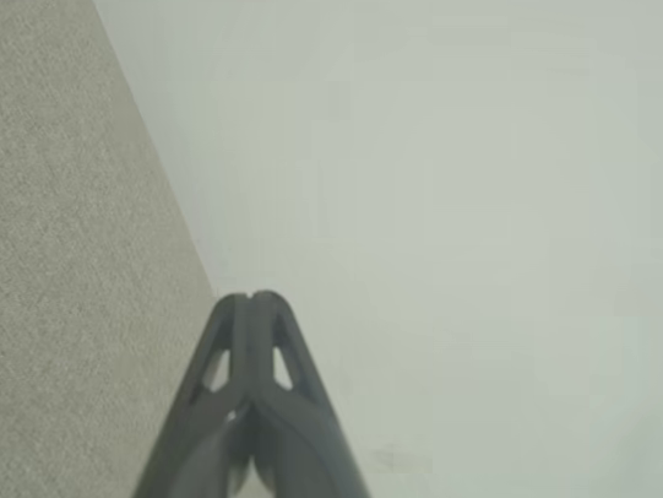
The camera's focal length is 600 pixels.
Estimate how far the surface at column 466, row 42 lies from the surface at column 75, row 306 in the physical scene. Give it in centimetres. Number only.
45.5

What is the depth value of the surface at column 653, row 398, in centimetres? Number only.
83.7

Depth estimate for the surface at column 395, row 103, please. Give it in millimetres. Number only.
610

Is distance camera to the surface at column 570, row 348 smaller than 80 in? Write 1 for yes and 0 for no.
1

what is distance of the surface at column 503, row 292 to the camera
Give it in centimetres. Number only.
74.1

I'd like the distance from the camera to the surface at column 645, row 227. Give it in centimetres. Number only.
69.1

